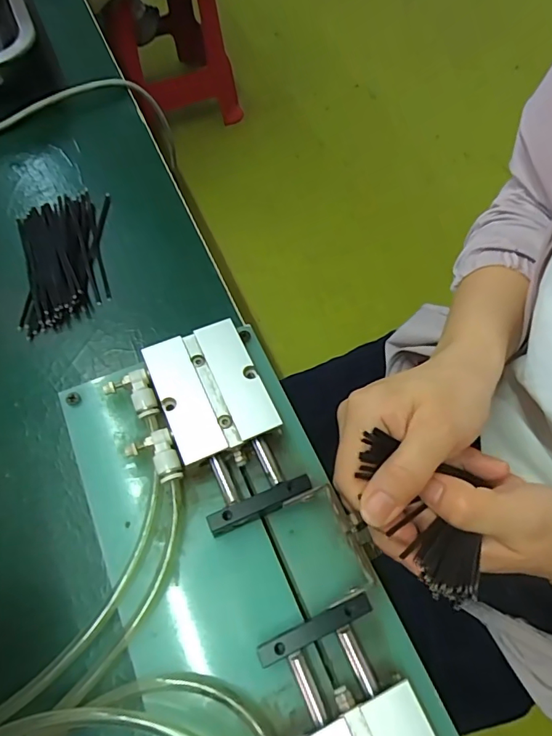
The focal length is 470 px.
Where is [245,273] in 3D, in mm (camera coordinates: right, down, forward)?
(-77, -237, 1186)

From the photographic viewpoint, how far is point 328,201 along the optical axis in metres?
1.349

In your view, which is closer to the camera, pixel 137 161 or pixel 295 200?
pixel 137 161

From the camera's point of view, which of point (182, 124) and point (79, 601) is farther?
point (182, 124)

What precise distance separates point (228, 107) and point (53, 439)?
147.4 cm

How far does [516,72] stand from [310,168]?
953 mm

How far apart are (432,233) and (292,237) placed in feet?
1.382

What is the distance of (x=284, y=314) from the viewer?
1.202 m

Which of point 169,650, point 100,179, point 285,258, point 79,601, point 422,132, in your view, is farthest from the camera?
point 422,132

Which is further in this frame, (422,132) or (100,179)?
(422,132)

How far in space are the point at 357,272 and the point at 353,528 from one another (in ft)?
3.781

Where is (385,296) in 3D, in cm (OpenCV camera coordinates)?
(29.9, -19.3, 127.8)

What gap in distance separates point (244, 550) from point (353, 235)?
1.232 m

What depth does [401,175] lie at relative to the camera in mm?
1425

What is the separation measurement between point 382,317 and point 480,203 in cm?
51.2

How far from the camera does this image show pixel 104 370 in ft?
0.952

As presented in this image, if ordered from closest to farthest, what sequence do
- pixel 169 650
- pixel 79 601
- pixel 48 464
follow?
pixel 169 650
pixel 79 601
pixel 48 464

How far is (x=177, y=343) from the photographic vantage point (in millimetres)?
266

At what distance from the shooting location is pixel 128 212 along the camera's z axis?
0.352 m

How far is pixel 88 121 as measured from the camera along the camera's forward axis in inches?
15.23

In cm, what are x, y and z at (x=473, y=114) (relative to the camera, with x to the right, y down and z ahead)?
(73.1, -93.8, 174.0)

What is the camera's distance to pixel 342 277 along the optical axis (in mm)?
1289

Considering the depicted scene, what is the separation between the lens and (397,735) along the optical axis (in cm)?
18.9
